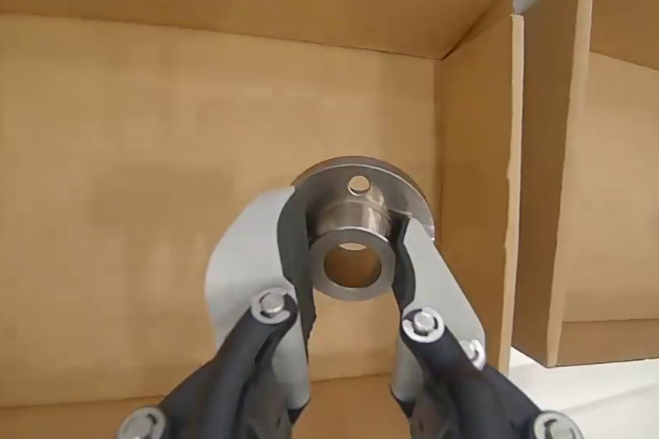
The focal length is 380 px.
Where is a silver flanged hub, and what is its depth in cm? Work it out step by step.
Location: (356, 199)
Opposite edges: (354, 157), (381, 294)
Span in the image = √((381 − 354)² + (294 − 157)²) = 140 px
Physical span ≈ 5.0 cm
Depth = focal length × physical span / span in the image = 380 × 5.0 / 140 = 13.6 cm
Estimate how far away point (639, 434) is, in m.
0.325
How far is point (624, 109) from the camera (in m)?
0.282
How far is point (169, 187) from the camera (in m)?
0.203
